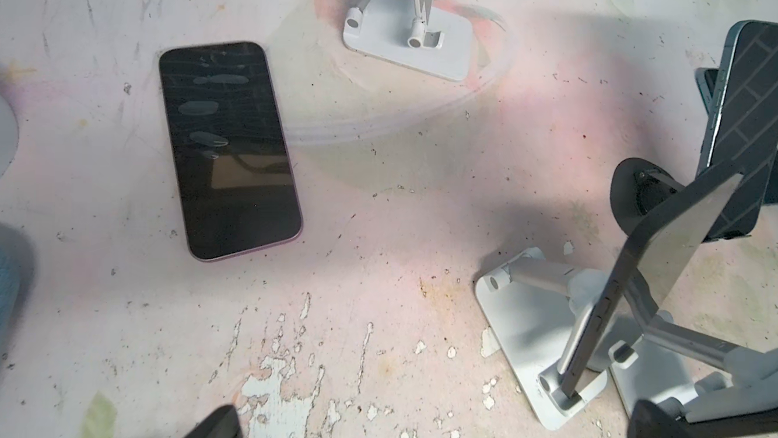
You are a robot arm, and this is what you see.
Q: Would going 400 millimetres forward take the gripper's fingertips beyond the phone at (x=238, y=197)? Answer yes or no.
A: Yes
Q: From the camera's view, is the phone to the right of my hand? Answer yes or no.
A: No
